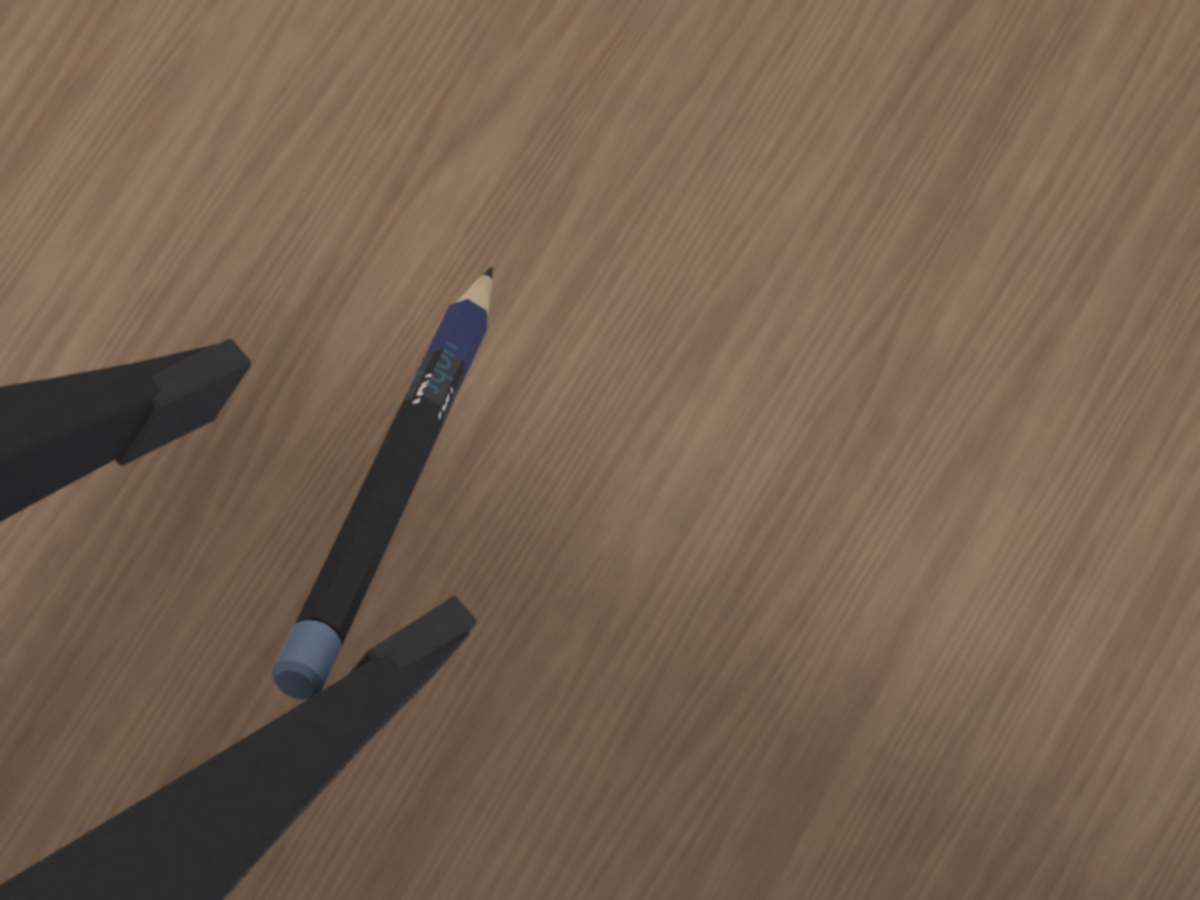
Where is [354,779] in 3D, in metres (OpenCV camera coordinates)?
(-0.147, 0.197, 1.468)

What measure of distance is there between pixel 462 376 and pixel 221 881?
0.122 meters

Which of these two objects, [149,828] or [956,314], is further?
[956,314]

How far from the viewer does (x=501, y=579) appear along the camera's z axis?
1.503m

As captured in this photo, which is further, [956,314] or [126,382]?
[956,314]

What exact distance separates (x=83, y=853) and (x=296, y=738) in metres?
0.042

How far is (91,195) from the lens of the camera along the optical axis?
5.168 feet

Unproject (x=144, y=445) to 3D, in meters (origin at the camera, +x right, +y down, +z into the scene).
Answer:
(-0.069, -0.001, 0.370)

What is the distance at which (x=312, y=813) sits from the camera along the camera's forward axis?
146.2 cm

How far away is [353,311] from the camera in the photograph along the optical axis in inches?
61.12

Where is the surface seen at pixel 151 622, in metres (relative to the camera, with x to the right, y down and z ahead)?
(-0.273, 0.105, 1.495)

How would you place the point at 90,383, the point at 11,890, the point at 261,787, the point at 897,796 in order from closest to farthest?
the point at 11,890 → the point at 261,787 → the point at 90,383 → the point at 897,796

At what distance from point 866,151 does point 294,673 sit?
1.271 meters

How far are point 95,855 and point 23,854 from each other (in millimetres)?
1203

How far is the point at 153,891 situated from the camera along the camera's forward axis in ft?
0.991

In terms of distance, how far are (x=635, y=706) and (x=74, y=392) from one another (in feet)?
3.753

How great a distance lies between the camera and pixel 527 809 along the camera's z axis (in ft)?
4.798

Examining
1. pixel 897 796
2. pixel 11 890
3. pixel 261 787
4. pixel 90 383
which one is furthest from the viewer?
pixel 897 796

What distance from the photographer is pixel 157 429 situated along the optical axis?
369 mm

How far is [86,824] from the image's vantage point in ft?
4.790

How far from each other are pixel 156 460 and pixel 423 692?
8.80 inches

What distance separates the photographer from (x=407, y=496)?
386 millimetres
